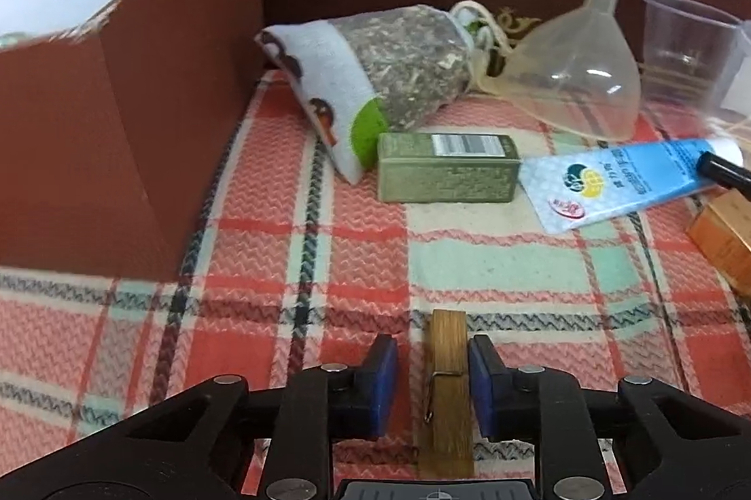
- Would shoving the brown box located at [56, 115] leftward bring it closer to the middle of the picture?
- No
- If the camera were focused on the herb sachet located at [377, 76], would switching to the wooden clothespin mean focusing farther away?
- No
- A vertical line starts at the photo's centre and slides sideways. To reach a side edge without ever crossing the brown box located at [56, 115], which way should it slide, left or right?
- Right
